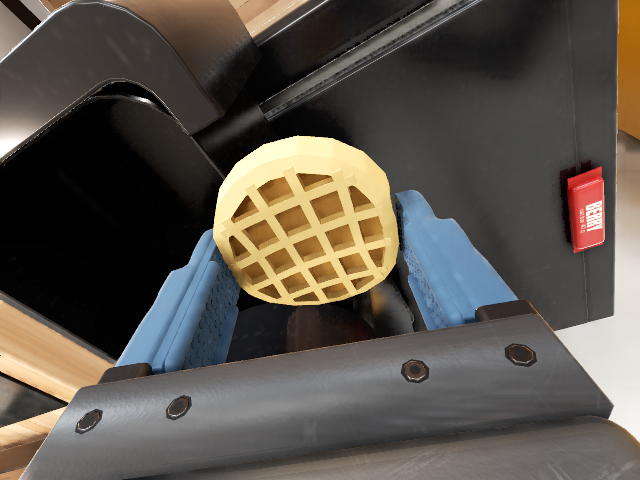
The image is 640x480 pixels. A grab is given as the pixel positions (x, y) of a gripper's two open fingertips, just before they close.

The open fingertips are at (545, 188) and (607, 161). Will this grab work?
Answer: No

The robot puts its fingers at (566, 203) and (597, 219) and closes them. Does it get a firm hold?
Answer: No

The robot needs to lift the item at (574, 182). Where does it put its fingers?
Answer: [[557, 220], [607, 203]]

